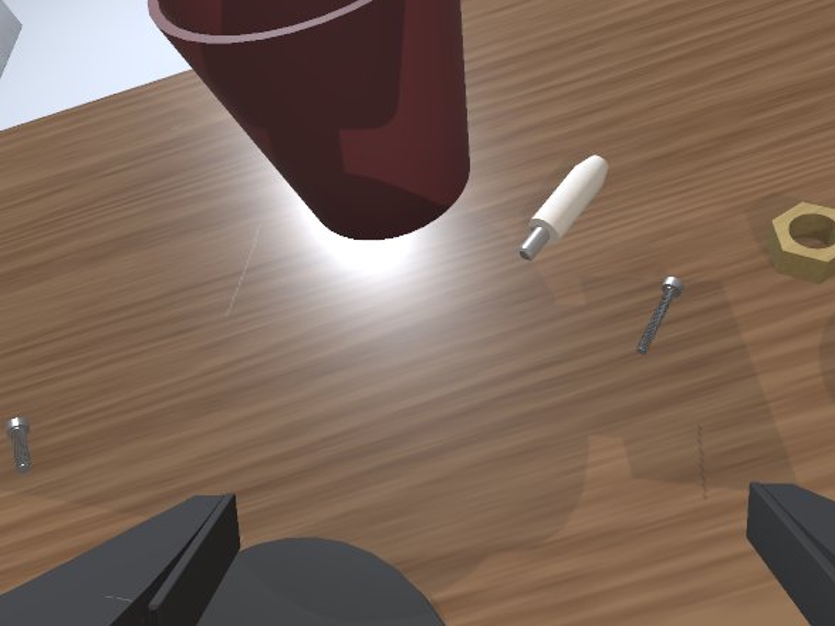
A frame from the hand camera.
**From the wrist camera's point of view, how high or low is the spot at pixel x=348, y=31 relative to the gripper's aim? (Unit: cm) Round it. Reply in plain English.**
Should be 9 centimeters up.

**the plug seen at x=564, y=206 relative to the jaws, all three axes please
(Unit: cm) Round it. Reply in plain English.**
Roughly 3 centimeters to the right, 5 centimeters up and 10 centimeters forward.

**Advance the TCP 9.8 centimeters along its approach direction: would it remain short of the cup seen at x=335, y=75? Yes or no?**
No.

